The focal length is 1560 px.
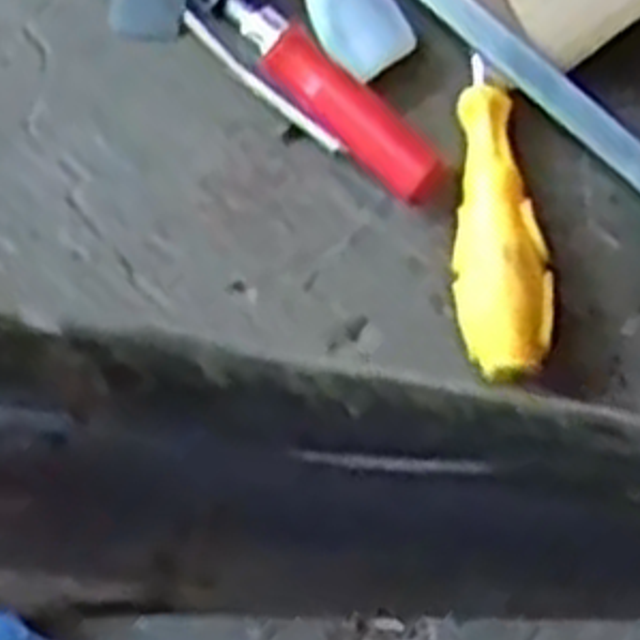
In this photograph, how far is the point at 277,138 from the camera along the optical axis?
57.3cm

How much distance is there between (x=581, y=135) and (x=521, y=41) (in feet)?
0.13

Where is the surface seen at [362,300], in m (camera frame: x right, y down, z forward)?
(0.016, -0.007, 0.565)

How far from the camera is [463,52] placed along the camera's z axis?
0.57 meters

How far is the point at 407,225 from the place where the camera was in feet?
1.85

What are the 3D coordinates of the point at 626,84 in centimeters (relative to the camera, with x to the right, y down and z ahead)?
(11.1, -8.6, 56.3)

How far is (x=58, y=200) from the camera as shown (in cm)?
57.3

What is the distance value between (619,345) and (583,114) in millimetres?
84

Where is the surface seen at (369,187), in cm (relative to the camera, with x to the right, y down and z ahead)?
(1.8, -4.8, 56.4)

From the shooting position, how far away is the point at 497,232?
1.769 feet

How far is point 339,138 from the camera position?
22.13 inches

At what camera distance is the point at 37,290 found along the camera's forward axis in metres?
0.56

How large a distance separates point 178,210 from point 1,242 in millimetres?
65

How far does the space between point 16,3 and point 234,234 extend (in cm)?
12.1

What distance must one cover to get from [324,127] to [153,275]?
82 mm

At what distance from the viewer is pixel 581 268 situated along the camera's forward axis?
1.854ft

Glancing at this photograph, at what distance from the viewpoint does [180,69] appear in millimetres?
580
